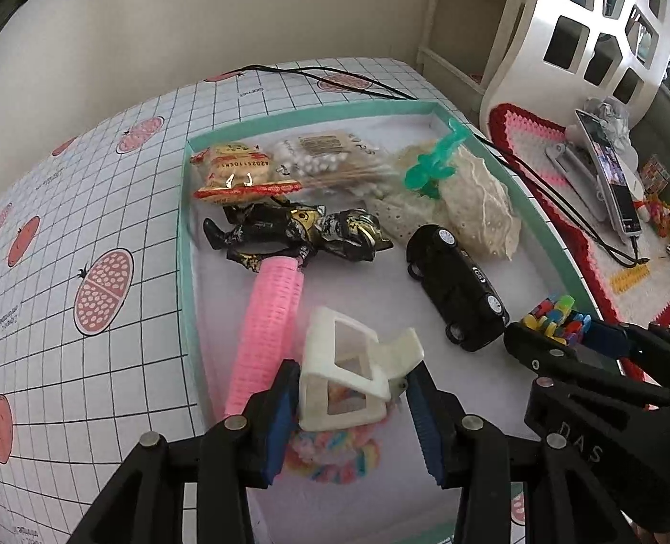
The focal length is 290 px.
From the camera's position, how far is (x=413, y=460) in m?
0.122

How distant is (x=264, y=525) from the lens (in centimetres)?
10.4

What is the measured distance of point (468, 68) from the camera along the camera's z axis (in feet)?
1.454

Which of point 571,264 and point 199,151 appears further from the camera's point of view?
point 199,151

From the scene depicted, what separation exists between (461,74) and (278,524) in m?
0.527

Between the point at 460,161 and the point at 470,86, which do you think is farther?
the point at 470,86

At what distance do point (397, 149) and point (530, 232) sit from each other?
0.422 ft

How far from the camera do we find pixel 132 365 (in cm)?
14.4

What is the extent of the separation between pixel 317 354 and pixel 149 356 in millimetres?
118

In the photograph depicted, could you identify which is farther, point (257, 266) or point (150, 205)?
point (150, 205)

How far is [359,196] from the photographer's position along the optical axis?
0.185 metres

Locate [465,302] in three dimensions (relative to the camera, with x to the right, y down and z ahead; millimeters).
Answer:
(67, 15, 139)

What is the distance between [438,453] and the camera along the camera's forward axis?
0.064m

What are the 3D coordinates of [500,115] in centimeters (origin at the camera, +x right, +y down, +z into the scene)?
(18.2, -18.1, 25.9)

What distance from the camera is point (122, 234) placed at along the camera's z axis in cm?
19.3

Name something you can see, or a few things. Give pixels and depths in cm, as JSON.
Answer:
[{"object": "black toy car", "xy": [455, 287], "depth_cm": 14.4}, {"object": "pink roller", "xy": [266, 332], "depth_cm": 12.6}, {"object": "pastel scrunchie", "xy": [332, 456], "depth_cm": 9.9}, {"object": "shallow teal-rimmed box", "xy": [188, 231], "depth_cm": 16.7}, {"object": "white plastic clip holder", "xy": [347, 375], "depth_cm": 9.5}, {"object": "snack packet", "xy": [235, 172], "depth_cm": 14.4}]

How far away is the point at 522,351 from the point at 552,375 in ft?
0.102

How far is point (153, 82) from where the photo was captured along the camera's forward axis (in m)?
0.355
